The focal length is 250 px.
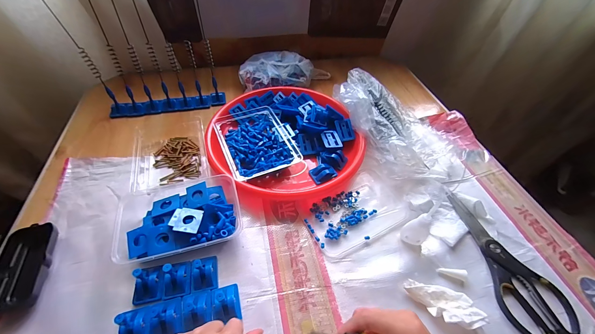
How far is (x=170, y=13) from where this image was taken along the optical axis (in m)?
0.616

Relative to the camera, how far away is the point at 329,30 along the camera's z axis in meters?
0.728

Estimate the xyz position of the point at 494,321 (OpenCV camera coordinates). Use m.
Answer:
(0.254, 0.200, 0.326)

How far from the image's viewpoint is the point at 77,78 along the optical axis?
23.67 inches

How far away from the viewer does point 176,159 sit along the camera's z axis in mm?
474

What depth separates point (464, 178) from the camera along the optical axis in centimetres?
48.3

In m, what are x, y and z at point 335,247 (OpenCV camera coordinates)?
(0.058, 0.122, 0.381)

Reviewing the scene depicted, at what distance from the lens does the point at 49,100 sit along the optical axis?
2.238ft

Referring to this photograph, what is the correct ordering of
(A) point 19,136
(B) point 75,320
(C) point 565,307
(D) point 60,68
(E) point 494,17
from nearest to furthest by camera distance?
(B) point 75,320 → (C) point 565,307 → (D) point 60,68 → (A) point 19,136 → (E) point 494,17

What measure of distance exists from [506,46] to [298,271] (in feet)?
3.115

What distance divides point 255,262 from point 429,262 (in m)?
0.255

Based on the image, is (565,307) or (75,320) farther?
(565,307)

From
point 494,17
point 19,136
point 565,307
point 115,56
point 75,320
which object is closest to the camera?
point 75,320

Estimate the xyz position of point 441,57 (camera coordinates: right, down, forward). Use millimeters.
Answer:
(516, -394, 904)

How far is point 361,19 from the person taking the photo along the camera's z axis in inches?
27.87

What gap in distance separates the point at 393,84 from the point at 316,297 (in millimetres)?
598

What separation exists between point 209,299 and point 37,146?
0.747 metres

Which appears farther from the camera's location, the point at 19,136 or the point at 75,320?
the point at 19,136

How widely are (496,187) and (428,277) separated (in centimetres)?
24.9

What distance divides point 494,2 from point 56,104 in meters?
1.289

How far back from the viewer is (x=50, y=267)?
33.9 centimetres

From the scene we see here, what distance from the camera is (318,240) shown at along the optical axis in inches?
14.95

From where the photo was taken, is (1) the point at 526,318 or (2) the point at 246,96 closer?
(1) the point at 526,318
